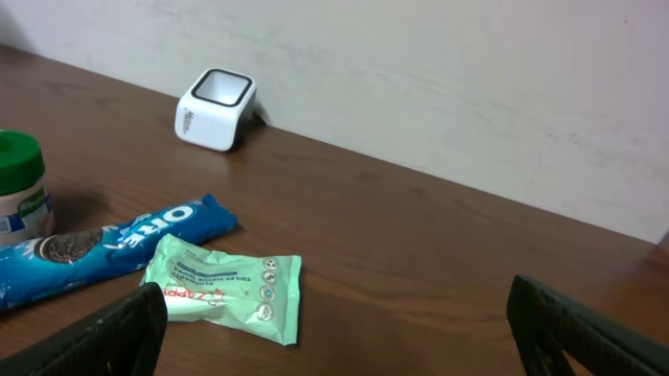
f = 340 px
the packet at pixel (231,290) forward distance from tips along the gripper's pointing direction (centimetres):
12.9
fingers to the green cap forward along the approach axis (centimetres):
15.7
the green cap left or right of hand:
left
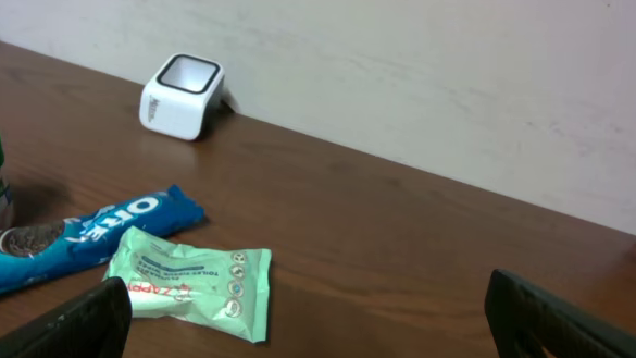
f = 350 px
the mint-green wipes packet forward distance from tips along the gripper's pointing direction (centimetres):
12.9
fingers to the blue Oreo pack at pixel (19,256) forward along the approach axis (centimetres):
12.8
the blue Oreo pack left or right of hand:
left
